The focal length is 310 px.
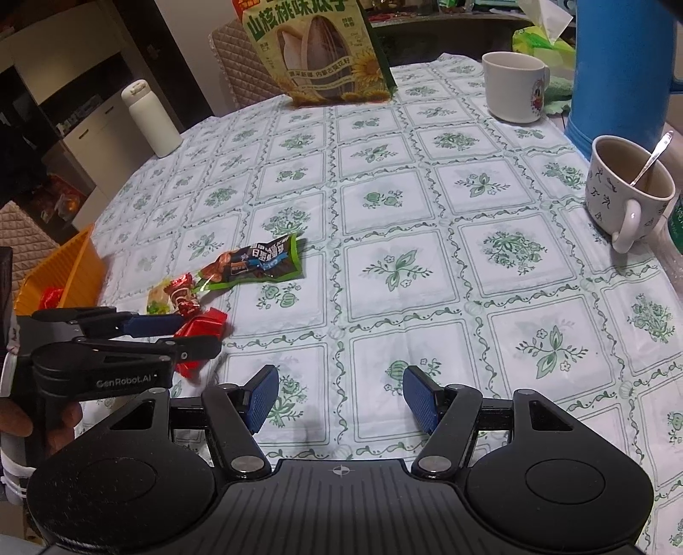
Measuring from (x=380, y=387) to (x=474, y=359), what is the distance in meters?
0.065

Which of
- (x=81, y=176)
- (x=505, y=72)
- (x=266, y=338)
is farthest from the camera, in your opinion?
(x=81, y=176)

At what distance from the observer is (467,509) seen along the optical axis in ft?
0.144

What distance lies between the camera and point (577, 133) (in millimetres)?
263

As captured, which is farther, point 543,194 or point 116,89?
point 116,89

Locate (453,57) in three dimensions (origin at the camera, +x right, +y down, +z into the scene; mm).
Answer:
(238, -502, 506)

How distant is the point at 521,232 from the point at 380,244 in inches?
4.90

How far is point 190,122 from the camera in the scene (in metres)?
2.697

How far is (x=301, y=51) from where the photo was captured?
377 millimetres

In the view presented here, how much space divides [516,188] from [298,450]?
0.969ft

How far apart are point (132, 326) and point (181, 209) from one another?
24.0 centimetres

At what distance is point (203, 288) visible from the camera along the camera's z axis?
274 mm

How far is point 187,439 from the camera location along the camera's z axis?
0.195 metres

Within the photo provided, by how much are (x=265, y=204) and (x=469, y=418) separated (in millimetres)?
323

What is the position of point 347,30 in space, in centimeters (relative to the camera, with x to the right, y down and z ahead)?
(0.8, -36.8, 33.2)

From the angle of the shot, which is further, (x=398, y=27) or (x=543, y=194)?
(x=398, y=27)

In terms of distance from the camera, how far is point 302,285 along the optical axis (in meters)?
0.266

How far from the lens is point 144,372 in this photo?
0.153 meters

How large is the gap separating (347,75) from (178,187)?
0.319 m

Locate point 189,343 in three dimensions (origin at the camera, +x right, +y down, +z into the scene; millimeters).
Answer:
(-108, 34, 207)

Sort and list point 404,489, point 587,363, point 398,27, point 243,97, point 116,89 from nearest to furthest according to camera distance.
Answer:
point 404,489 → point 587,363 → point 398,27 → point 243,97 → point 116,89

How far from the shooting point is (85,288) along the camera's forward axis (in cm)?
32.5

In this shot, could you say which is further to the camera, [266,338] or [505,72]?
[505,72]
